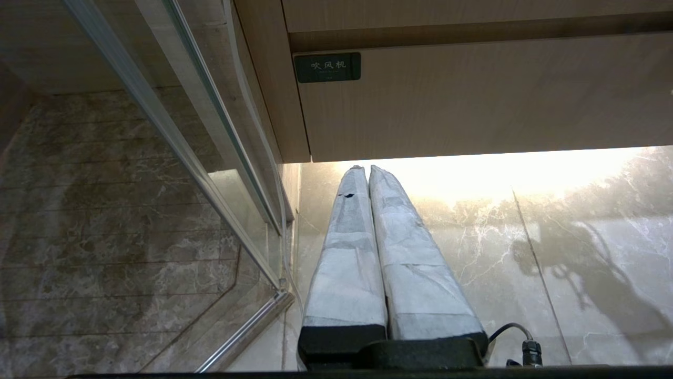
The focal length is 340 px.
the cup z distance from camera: Not in the image.
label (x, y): (326, 67)
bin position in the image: No bin in this image.
